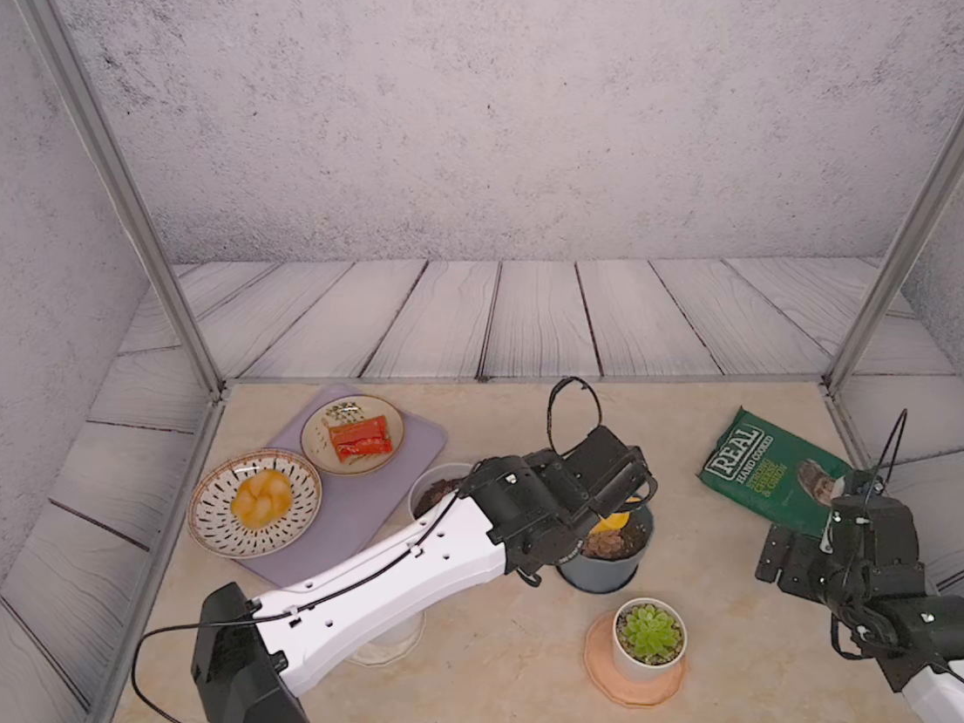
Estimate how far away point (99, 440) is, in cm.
91.2
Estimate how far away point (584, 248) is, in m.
1.062
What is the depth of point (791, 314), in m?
1.160
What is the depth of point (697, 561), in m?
1.006
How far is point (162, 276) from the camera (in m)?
1.065
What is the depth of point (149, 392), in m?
1.057
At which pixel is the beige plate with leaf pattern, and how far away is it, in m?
(321, 453), 1.117 m
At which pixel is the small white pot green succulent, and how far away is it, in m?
(649, 633), 0.799 m
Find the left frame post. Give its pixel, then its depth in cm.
(193, 336), 116.4 cm
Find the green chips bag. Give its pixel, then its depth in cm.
(778, 475), 105.1 cm
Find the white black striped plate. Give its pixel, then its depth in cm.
(215, 525), 102.0 cm
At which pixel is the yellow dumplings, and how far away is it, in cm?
(261, 498), 102.1 cm
